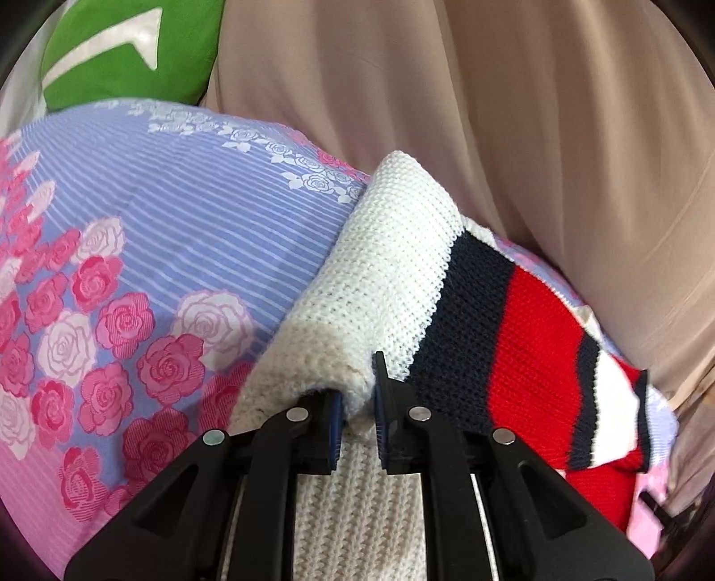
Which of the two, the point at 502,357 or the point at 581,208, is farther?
the point at 581,208

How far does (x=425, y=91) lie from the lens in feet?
0.72

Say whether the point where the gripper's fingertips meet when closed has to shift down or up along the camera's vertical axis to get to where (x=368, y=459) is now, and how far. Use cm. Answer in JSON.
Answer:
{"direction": "down", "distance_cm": 3.1}

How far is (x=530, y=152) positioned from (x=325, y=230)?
24.5 cm

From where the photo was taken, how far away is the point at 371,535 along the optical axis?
0.08 m

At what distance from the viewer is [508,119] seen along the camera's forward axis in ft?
0.69

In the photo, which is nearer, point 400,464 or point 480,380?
point 400,464

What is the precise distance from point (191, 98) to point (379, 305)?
436 millimetres

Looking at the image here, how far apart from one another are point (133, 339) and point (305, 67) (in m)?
0.32

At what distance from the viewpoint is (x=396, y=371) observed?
0.12 meters

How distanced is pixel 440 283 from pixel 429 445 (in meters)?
0.11

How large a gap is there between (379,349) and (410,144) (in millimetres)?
246

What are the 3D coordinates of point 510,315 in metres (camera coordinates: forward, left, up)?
(0.160, -0.101, -0.011)

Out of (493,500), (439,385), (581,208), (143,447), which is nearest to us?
(493,500)

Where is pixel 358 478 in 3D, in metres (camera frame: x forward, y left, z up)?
(0.094, -0.001, -0.073)

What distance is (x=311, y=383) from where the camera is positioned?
9.2cm

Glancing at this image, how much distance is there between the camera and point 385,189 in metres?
0.16

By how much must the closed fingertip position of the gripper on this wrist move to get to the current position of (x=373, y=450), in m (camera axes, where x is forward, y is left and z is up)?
(-0.029, -0.008, -0.028)

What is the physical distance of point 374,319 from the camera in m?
0.12

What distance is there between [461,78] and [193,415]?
34.1cm

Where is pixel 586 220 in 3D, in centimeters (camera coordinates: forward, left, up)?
(23.6, -27.6, 9.2)

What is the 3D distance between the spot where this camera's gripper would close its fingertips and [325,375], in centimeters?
4.0

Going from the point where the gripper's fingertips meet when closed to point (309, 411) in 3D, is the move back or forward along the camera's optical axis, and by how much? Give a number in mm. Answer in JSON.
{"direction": "back", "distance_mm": 50}

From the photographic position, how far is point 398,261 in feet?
0.46

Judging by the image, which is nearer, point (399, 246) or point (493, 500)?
point (493, 500)

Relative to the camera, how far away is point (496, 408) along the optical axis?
126 millimetres

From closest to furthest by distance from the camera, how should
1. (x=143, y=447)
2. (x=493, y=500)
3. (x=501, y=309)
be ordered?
(x=493, y=500) → (x=143, y=447) → (x=501, y=309)
